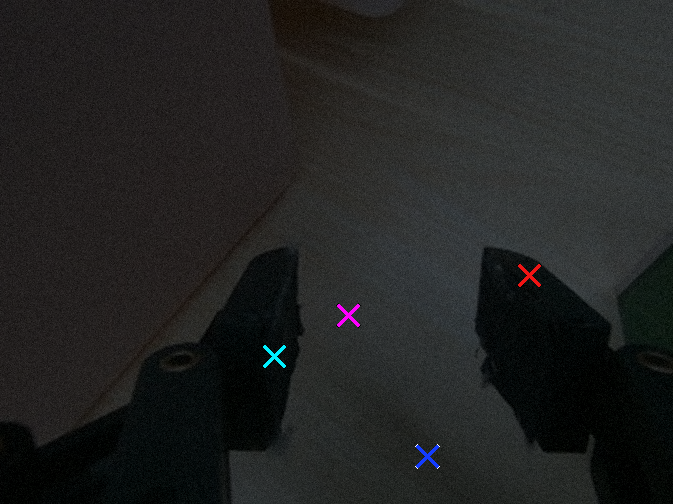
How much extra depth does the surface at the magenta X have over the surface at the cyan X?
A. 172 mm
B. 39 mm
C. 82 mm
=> C. 82 mm
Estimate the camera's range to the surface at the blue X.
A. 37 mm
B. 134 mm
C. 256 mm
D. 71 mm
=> B. 134 mm
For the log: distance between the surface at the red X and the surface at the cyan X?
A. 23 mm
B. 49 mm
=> B. 49 mm
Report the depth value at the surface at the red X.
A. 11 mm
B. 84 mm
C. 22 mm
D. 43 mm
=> B. 84 mm
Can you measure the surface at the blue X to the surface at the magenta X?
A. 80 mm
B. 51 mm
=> B. 51 mm
